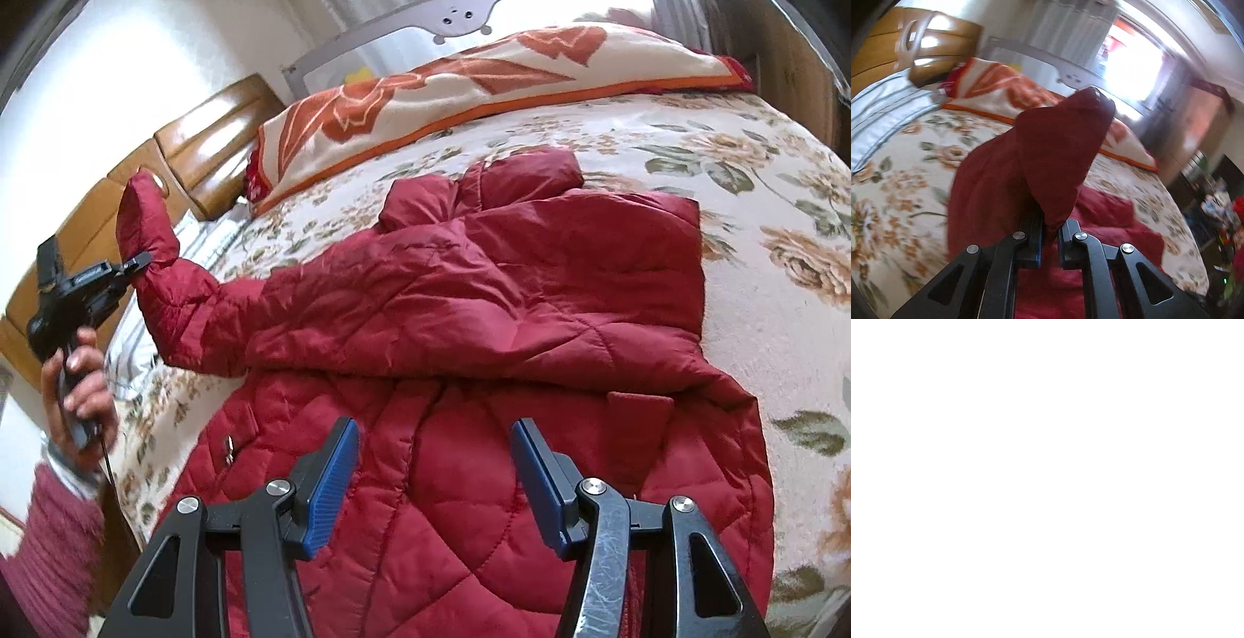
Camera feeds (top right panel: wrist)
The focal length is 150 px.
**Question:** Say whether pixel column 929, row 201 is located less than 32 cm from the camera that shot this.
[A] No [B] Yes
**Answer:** [B]

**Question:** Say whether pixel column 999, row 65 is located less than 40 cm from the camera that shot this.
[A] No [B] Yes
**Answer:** [A]

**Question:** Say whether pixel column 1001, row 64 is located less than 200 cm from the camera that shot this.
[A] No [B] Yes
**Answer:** [B]

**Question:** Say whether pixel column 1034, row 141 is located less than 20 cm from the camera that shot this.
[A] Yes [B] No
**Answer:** [A]

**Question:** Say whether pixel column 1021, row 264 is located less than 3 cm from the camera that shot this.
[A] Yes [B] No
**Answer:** [B]

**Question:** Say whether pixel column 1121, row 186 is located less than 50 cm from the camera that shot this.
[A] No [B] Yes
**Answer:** [A]

